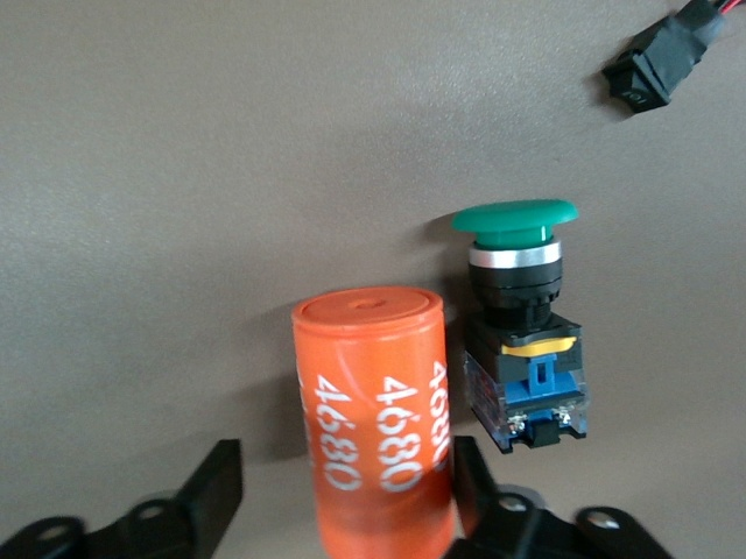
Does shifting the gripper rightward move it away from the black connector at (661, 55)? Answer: Nope
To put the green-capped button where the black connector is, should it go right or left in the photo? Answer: right
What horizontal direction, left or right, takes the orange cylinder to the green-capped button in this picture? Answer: right
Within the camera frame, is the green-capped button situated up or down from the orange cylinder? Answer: up
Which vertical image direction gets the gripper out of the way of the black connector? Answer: down
